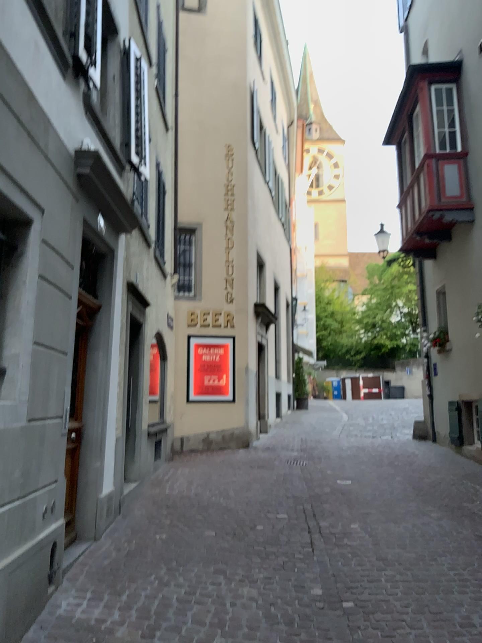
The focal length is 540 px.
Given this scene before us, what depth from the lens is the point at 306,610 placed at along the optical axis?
346 cm

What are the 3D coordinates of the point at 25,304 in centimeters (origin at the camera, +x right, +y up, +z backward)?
(-117, 9, -292)

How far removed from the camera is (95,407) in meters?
4.70

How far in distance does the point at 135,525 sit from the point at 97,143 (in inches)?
130

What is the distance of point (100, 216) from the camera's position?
4.39 metres

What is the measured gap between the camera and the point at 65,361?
12.2ft

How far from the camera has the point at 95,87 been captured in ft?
13.6

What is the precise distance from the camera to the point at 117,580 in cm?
373

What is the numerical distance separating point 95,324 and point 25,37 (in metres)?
2.45

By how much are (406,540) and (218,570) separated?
70.5 inches

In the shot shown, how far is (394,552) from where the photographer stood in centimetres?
448

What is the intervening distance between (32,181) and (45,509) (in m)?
1.98

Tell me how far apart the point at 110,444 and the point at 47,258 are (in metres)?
2.24

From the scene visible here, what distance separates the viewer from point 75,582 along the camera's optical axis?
12.0ft

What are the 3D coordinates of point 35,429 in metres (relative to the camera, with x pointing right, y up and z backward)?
(-1.20, -0.63, -3.12)

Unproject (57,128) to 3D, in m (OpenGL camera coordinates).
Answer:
(-1.16, 1.21, -3.41)

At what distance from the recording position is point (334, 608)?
3.50 meters
